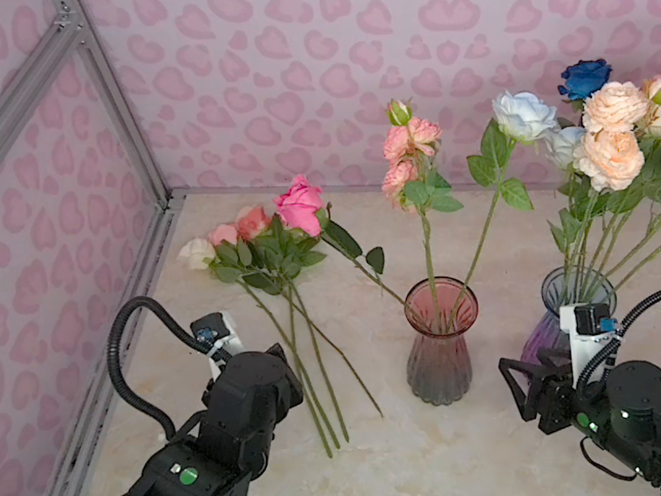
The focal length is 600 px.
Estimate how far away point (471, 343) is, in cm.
100.0
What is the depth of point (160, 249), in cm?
117.1
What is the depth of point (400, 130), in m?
0.72
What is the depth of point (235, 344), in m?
0.69
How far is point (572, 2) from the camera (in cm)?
97.2
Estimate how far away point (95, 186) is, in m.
1.05
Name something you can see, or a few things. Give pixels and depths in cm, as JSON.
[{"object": "dark blue artificial rose", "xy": [580, 80], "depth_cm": 76.1}, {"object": "peach rose stem", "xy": [610, 158], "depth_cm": 66.6}, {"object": "diagonal aluminium frame bar", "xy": [56, 45], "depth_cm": 88.6}]
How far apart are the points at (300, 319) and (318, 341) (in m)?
0.06
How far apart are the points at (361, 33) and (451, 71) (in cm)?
17.2
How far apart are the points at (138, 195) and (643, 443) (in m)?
1.04
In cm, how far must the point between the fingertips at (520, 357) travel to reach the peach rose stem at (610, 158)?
26.7
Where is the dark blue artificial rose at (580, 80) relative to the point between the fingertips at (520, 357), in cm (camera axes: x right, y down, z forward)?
7.9, -35.1, 1.3
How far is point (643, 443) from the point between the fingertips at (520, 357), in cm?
20.5
